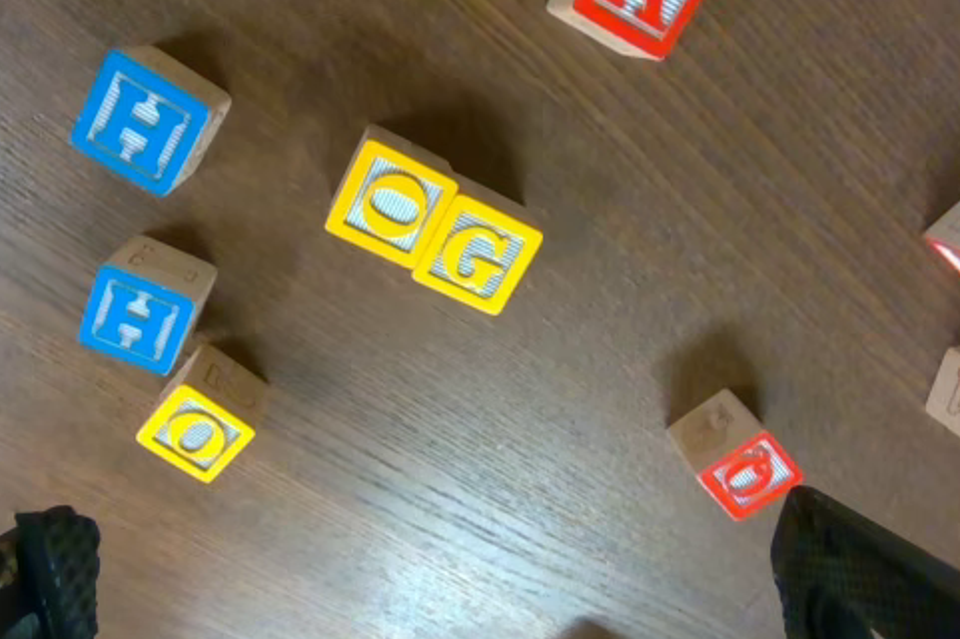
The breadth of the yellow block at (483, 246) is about 0.032 m.
